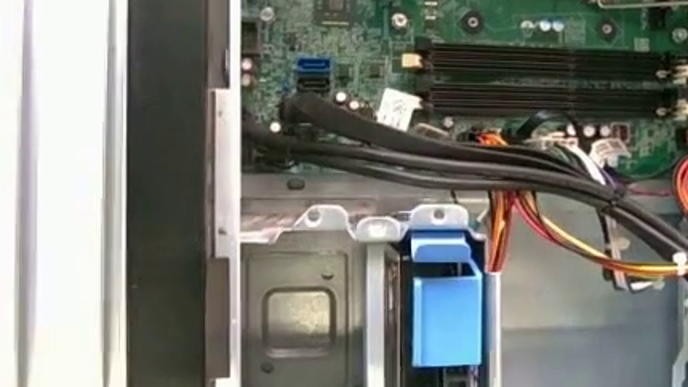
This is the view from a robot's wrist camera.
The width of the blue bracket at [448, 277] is two centimetres.
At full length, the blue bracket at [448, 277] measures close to four centimetres.
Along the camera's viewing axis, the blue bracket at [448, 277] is nineteen centimetres out.
